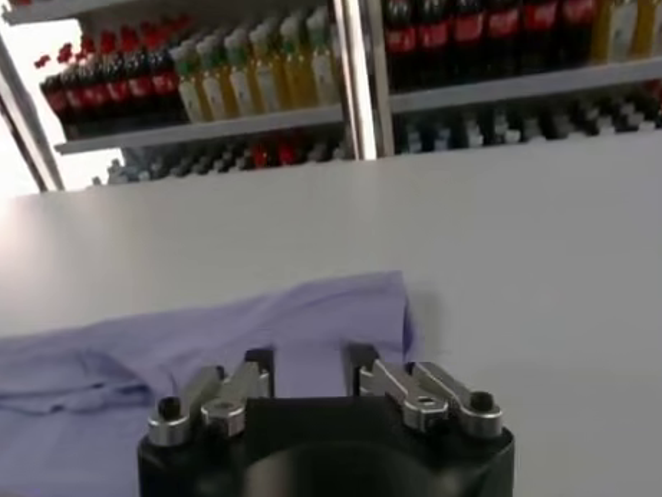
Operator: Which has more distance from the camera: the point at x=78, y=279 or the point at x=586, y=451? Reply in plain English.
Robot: Ranking the point at x=586, y=451 and the point at x=78, y=279 by depth, the farther comes out as the point at x=78, y=279.
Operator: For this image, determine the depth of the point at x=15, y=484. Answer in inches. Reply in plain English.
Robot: From the lens, the point at x=15, y=484 is about 12.3 inches away.
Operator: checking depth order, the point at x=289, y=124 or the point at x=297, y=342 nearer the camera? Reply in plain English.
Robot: Between the point at x=289, y=124 and the point at x=297, y=342, the one that comes first in depth is the point at x=297, y=342.
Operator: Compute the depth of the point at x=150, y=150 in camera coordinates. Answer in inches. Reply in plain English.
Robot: The picture puts the point at x=150, y=150 at a depth of 60.1 inches.
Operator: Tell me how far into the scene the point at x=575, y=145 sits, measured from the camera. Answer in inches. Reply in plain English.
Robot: Seen from the camera, the point at x=575, y=145 lies at a depth of 24.0 inches.
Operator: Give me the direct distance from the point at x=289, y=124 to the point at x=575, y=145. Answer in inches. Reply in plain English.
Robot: The Euclidean distance from the point at x=289, y=124 to the point at x=575, y=145 measures 29.7 inches.
